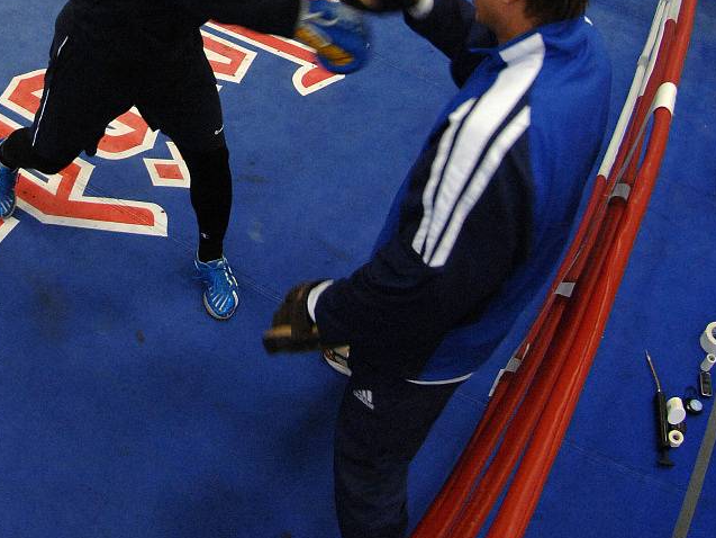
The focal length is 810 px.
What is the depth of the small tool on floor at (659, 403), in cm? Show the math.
Edges: (650, 353), (662, 467)
Real size ≈ 34.7 cm
Size in the image = √((662 − 650)² + (467 − 353)²) = 115 px
Distance = focal length × real size ÷ size in the image = 810 × 34.7 ÷ 115 = 244.4 cm
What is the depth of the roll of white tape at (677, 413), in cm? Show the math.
Edges: (675, 396), (675, 426)
Real size ≈ 9.0 cm
Size in the image = 426 − 396 = 30 px
Distance = focal length × real size ÷ size in the image = 810 × 9.0 ÷ 30 = 243.0 cm
